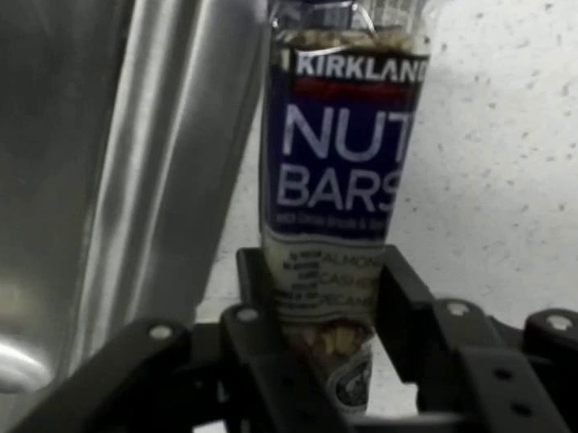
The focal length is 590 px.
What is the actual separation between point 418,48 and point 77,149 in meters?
0.269

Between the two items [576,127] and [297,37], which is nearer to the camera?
[297,37]

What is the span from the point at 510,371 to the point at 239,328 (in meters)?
0.049

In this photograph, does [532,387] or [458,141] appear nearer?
[532,387]

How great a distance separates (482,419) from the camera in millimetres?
91

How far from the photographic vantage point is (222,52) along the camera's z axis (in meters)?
0.209

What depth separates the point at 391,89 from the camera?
0.420 feet

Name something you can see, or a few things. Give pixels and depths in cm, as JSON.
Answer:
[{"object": "blue-wrapped bar", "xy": [338, 138], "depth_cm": 13.2}]

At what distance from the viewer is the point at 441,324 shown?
0.403 ft

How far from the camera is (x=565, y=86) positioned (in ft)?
0.754

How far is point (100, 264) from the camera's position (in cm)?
24.1

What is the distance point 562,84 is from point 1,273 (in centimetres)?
33.3

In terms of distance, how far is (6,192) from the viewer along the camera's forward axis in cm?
35.4

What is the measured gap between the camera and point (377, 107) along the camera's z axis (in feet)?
0.424

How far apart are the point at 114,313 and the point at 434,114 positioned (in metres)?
0.152

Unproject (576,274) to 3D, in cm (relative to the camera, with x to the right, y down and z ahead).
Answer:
(11.7, 2.4, 26.2)

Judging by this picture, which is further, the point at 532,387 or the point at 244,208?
the point at 244,208

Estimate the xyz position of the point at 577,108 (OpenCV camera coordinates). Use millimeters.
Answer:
(104, -40, 234)
